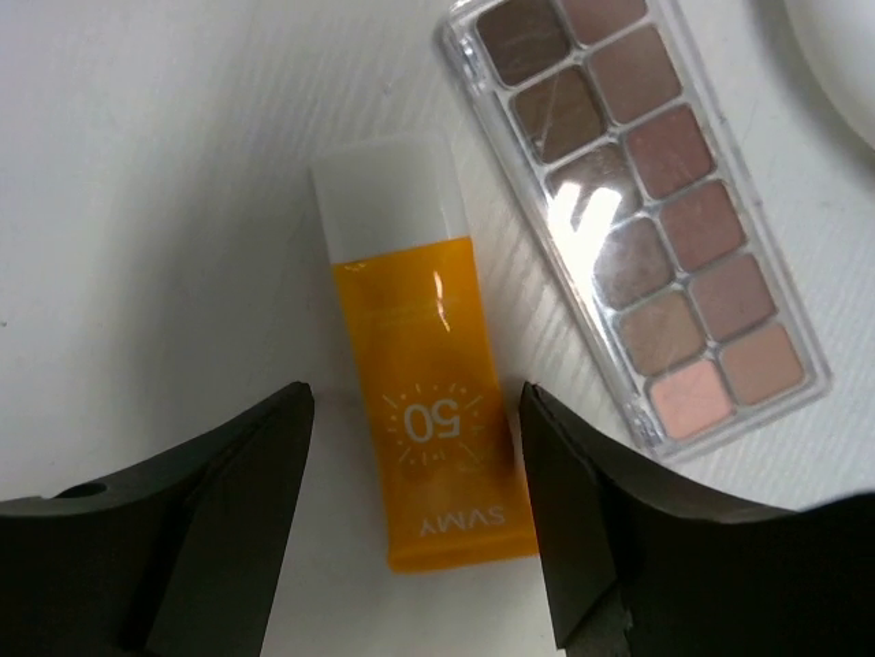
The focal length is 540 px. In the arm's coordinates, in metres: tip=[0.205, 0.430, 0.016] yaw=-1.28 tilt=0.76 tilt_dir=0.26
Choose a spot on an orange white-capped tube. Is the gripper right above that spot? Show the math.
Orange white-capped tube: pixel (417, 411)
Going straight down, the gripper lands at: (415, 395)
Gap right in the image ≈ 0.001 m
Gap up in the image ≈ 0.000 m
Image right, in the arm's axes = (cos(yaw), sin(yaw)) = (cos(-1.28), sin(-1.28)) = (0.287, -0.958)
Image up, in the arm's axes = (-sin(yaw), cos(yaw)) = (0.958, 0.287)
Move = gap right × image right + gap up × image up = 0.001 × (0.287, -0.958) + 0.000 × (0.958, 0.287) = (0.000, -0.001) m
New position = tip + move = (0.205, 0.430) + (0.000, -0.001) = (0.205, 0.429) m
Distance to move = √(0.000² + (-0.001)²) = 0.001 m
Lined up (within 0.02 m)? 0.001 < 0.02, so yes
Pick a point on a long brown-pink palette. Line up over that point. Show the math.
Long brown-pink palette: pixel (641, 218)
Going straight down, the gripper lands at: (415, 395)
Gap right in the image ≈ 0.059 m
Gap up in the image ≈ 0.048 m
Image right, in the arm's axes = (cos(yaw), sin(yaw)) = (cos(-1.28), sin(-1.28)) = (0.287, -0.958)
Image up, in the arm's axes = (-sin(yaw), cos(yaw)) = (0.958, 0.287)
Move = gap right × image right + gap up × image up = 0.059 × (0.287, -0.958) + 0.048 × (0.958, 0.287) = (0.063, -0.043) m
New position = tip + move = (0.205, 0.430) + (0.063, -0.043) = (0.268, 0.387) m
Distance to move = √(0.063² + (-0.043)²) = 0.076 m
Already lined up (within 0.02 m)? 0.076 ≥ 0.02, so no
